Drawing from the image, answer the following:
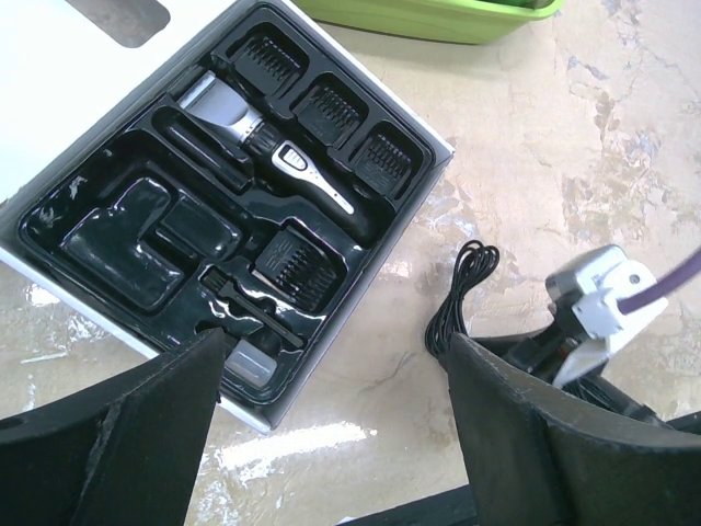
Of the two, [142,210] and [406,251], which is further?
[406,251]

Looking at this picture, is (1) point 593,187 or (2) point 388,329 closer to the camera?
(2) point 388,329

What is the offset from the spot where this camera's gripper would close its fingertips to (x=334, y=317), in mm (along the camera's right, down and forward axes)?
(-9, 12, 164)

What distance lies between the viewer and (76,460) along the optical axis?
0.225ft

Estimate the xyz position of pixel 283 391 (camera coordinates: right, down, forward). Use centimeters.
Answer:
(-5.1, 8.5, 29.1)

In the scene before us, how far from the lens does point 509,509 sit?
88 millimetres

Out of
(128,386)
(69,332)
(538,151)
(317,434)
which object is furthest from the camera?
(538,151)

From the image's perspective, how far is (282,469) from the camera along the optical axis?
0.33m

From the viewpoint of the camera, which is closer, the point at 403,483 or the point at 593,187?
the point at 403,483

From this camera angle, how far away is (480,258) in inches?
15.04

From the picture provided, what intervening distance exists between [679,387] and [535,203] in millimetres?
292

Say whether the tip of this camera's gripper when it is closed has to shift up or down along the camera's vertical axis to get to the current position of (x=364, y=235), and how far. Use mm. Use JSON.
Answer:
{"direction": "up", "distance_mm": 50}

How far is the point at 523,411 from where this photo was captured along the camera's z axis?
0.270 ft

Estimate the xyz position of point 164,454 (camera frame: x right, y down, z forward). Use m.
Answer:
(-0.046, 0.045, 0.101)

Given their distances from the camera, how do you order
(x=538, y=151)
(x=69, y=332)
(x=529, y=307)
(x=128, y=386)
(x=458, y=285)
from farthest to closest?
(x=538, y=151) → (x=529, y=307) → (x=458, y=285) → (x=69, y=332) → (x=128, y=386)

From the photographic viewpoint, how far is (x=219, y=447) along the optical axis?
0.32m

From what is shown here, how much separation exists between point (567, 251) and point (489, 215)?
0.11m

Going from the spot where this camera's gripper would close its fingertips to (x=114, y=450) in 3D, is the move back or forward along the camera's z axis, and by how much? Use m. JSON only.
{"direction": "back", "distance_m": 0.069}

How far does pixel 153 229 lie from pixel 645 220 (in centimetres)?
56.7

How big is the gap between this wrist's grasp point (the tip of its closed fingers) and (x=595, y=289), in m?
0.14

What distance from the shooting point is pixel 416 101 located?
440mm

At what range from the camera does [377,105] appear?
0.36 metres

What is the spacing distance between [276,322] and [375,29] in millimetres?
313

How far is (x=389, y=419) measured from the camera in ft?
1.22

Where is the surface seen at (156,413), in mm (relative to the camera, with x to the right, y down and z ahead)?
(-46, 33, 96)

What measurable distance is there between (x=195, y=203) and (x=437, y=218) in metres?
0.23

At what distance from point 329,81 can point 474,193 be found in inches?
7.55
